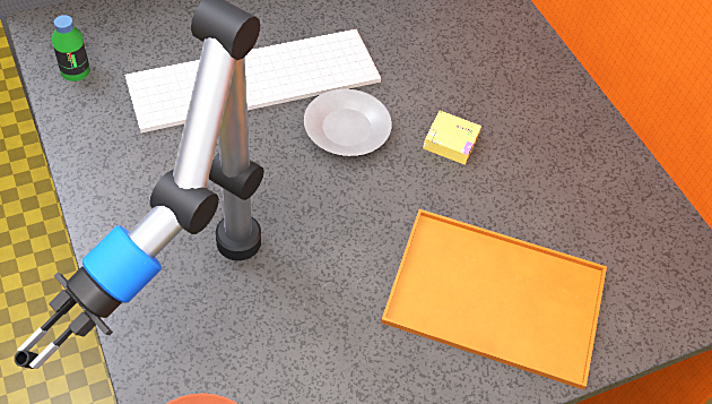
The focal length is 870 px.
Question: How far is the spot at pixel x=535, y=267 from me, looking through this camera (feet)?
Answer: 4.5 ft.

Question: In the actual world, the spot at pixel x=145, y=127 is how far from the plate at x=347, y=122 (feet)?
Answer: 1.1 ft.

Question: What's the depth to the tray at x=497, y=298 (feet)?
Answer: 4.3 ft.

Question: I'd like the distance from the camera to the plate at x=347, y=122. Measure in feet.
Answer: 4.9 ft.

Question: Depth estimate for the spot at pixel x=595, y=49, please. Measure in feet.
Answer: 5.2 ft.

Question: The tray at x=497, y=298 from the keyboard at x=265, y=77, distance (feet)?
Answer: 1.8 ft.

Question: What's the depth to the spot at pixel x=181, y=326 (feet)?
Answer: 4.1 ft.

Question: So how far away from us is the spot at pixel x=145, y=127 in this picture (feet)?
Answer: 4.7 ft.

